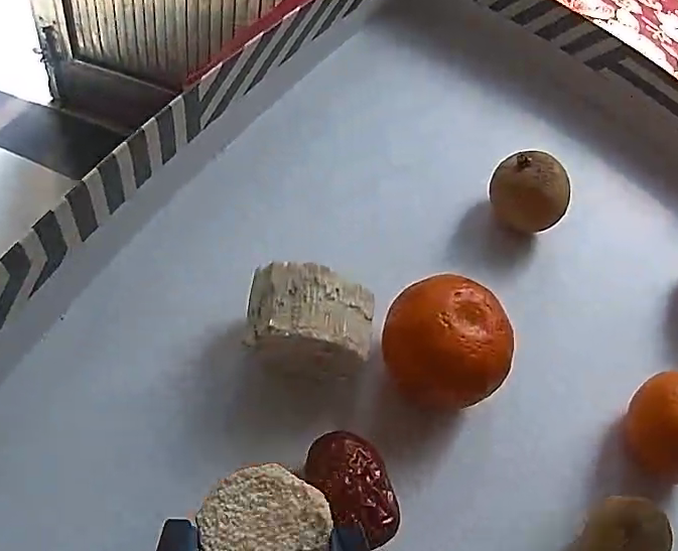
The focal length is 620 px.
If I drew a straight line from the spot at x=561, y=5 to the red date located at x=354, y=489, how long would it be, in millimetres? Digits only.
211

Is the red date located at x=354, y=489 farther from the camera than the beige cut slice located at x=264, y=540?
yes

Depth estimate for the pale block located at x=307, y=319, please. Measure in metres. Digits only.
0.138

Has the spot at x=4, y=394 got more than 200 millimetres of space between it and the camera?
no

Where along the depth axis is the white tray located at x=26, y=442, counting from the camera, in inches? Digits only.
5.4

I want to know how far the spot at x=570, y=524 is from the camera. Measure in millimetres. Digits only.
152

